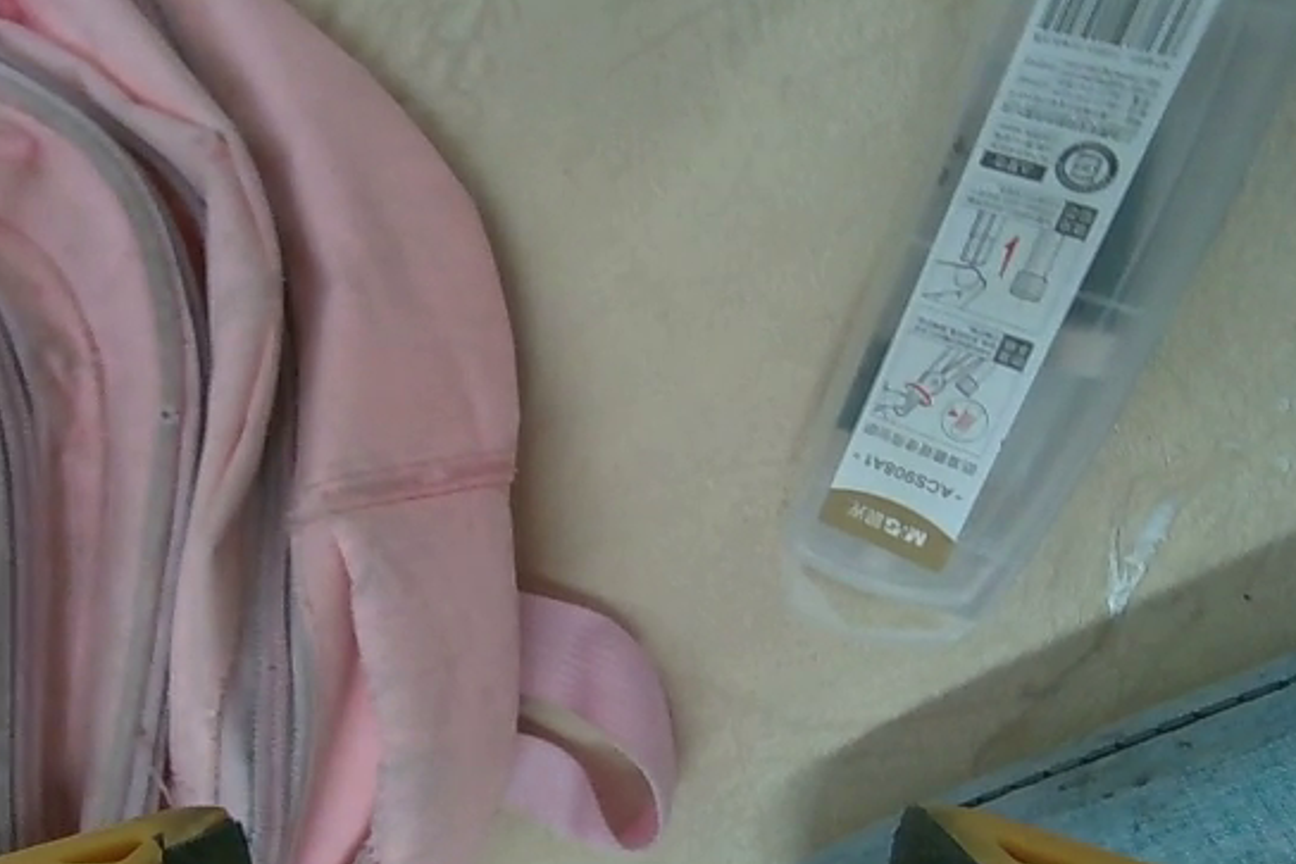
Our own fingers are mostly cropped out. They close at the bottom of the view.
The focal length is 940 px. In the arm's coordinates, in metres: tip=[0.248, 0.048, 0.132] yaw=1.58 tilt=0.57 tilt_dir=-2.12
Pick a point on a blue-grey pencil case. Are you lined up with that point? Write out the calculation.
Blue-grey pencil case: at (1139, 805)
Spot straight below the gripper: (844, 588)
Offset right in the image ~ 0.054 m
Offset up in the image ~ -0.021 m
Image right, in the arm's axes = (cos(yaw), sin(yaw)) = (cos(1.58), sin(1.58)) = (-0.009, 1.000)
Image up, in the arm's axes = (-sin(yaw), cos(yaw)) = (-1.000, -0.009)
Move = offset right * image right + offset up * image up = 0.054 * (-0.009, 1.000) + (-0.021) * (-1.000, -0.009) = (0.021, 0.054) m
Target = tip + move = (0.248, 0.048) + (0.021, 0.054) = (0.269, 0.102) m
Length of the move = sqrt(0.021**2 + 0.054**2) = 0.058 m
Lined up (within 0.02 m)? 0.058 >= 0.02, so no
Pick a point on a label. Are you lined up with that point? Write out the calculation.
Label: at (1020, 305)
Spot straight below the gripper: (844, 588)
Offset right in the image ~ 0.031 m
Offset up in the image ~ 0.057 m
Image right, in the arm's axes = (cos(yaw), sin(yaw)) = (cos(1.58), sin(1.58)) = (-0.009, 1.000)
Image up, in the arm's axes = (-sin(yaw), cos(yaw)) = (-1.000, -0.009)
Move = offset right * image right + offset up * image up = 0.031 * (-0.009, 1.000) + 0.057 * (-1.000, -0.009) = (-0.057, 0.030) m
Target = tip + move = (0.248, 0.048) + (-0.057, 0.030) = (0.191, 0.078) m
Length of the move = sqrt((-0.057)**2 + 0.030**2) = 0.064 m
Lined up (within 0.02 m)? 0.064 >= 0.02, so no
